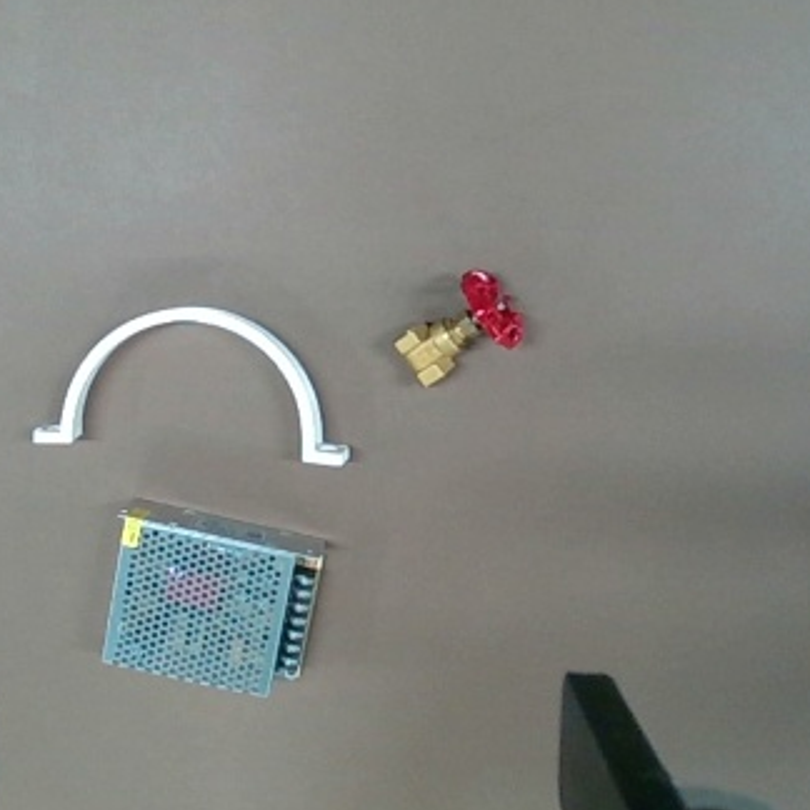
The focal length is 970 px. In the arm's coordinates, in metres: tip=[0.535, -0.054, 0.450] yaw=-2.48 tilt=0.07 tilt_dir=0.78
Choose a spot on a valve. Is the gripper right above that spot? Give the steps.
Valve: at (436, 343)
Spot straight below the gripper: (369, 389)
Error right in the picture ≈ 0.042 m
Error up in the picture ≈ 0.031 m
Picture right, in the arm's axes = (cos(yaw), sin(yaw)) = (cos(-2.48), sin(-2.48)) = (-0.789, -0.614)
Picture up, in the arm's axes = (-sin(yaw), cos(yaw)) = (0.614, -0.789)
Move = error right × picture right + error up × picture up = 0.042 × (-0.789, -0.614) + 0.031 × (0.614, -0.789) = (-0.014, -0.050) m
Goal = tip + move = (0.535, -0.054) + (-0.014, -0.050) = (0.521, -0.104) m
Length of the move = √((-0.014)² + (-0.050)²) = 0.052 m
Lined up (within 0.02 m)? 0.052 ≥ 0.02, so no
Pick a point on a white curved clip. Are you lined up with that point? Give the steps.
White curved clip: at (318, 451)
Spot straight below the gripper: (369, 389)
Error right in the picture ≈ -0.031 m
Error up in the picture ≈ -0.035 m
Picture right, in the arm's axes = (cos(yaw), sin(yaw)) = (cos(-2.48), sin(-2.48)) = (-0.789, -0.614)
Picture up, in the arm's axes = (-sin(yaw), cos(yaw)) = (0.614, -0.789)
Move = error right × picture right + error up × picture up = -0.031 × (-0.789, -0.614) + (-0.035) × (0.614, -0.789) = (0.003, 0.047) m
Goal = tip + move = (0.535, -0.054) + (0.003, 0.047) = (0.538, -0.007) m
Length of the move = √(0.003² + 0.047²) = 0.047 m
Lined up (within 0.02 m)? 0.047 ≥ 0.02, so no
